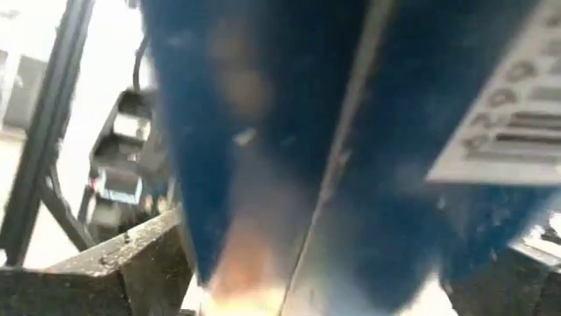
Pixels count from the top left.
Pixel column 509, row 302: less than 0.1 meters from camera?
yes
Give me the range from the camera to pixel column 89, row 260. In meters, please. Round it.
0.06 meters
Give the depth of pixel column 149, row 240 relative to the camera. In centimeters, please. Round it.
7 centimeters
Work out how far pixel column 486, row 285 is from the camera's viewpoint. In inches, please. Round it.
3 inches
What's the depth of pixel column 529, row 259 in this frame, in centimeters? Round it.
6 centimeters
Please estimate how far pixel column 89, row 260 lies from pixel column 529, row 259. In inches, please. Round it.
4 inches
